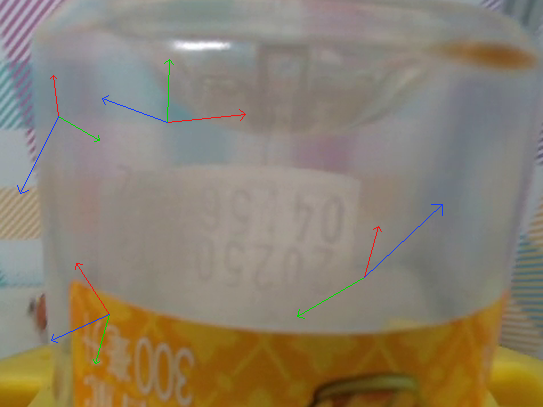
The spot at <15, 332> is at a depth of 0.592 metres.
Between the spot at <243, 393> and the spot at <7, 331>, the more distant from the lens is the spot at <7, 331>.
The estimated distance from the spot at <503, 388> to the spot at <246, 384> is 0.057 metres.
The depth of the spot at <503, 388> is 0.075 metres.
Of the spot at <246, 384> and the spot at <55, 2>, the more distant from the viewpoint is the spot at <55, 2>.
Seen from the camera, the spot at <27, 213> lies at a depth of 0.610 metres.
